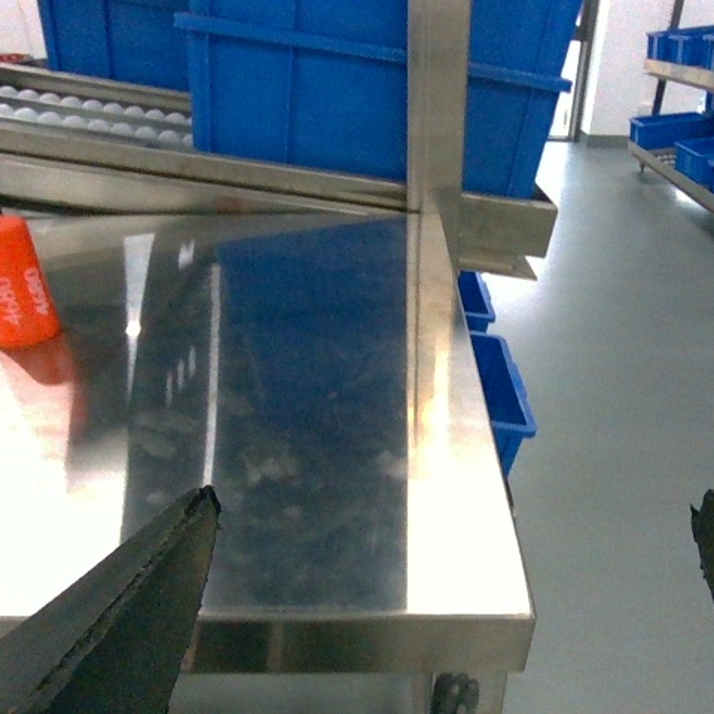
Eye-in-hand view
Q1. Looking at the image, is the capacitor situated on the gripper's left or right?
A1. left

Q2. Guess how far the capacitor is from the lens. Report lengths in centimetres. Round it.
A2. 40 cm

